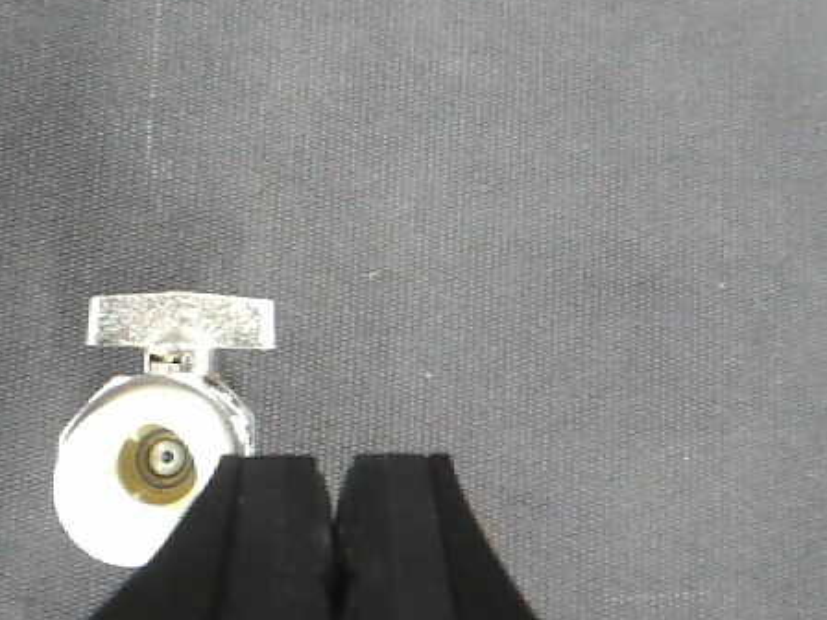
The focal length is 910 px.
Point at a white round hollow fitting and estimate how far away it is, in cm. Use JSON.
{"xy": [120, 526], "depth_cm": 19.3}
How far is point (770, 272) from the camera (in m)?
0.292
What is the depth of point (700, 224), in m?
0.292
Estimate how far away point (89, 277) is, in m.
0.281
